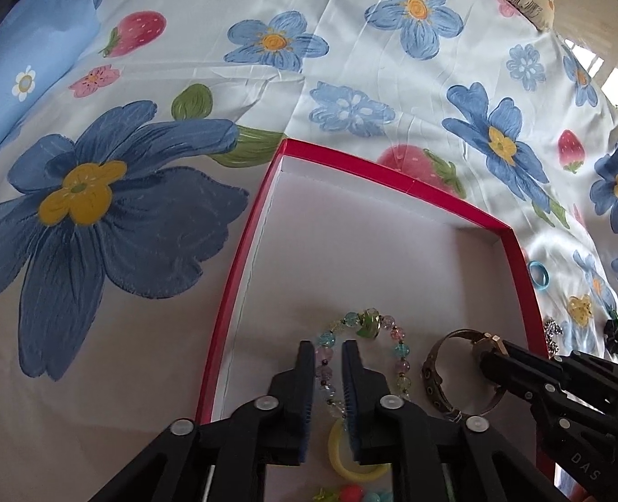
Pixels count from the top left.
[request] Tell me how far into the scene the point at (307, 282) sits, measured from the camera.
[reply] 152 millimetres
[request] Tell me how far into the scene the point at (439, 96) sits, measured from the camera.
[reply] 389 millimetres
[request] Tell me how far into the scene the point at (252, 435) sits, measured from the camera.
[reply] 59 millimetres
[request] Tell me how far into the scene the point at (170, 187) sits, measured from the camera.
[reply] 175 millimetres
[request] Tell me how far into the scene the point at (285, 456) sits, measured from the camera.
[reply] 60 millimetres
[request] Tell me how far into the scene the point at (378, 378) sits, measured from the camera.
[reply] 86 millimetres
